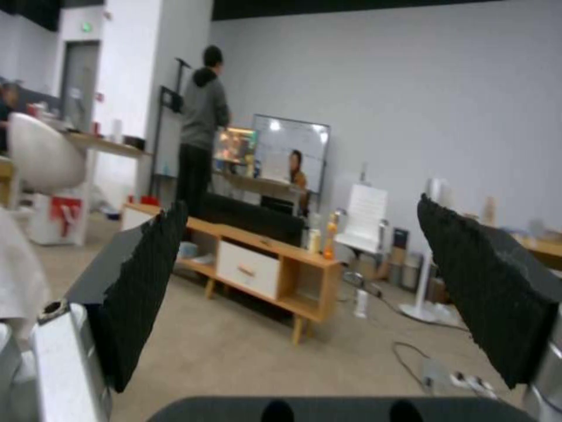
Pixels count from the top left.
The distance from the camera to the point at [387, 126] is 4.34 m.
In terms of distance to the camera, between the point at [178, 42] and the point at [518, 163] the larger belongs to the point at [178, 42].
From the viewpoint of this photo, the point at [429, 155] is 4.08 m away.
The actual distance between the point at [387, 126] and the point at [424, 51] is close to 0.94 m.
